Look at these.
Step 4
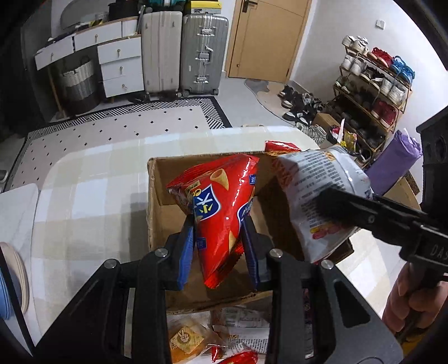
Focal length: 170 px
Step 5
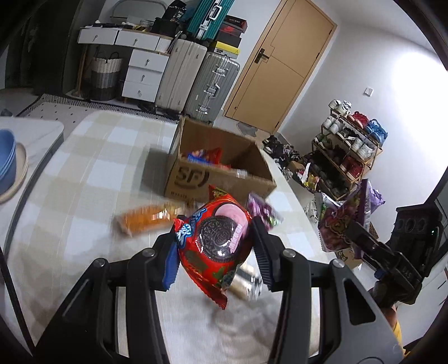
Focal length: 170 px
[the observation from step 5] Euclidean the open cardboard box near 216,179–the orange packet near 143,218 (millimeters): 157
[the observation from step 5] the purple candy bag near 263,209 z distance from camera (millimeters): 350
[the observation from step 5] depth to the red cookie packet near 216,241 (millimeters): 100
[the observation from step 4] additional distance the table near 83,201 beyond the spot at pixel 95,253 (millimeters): 56
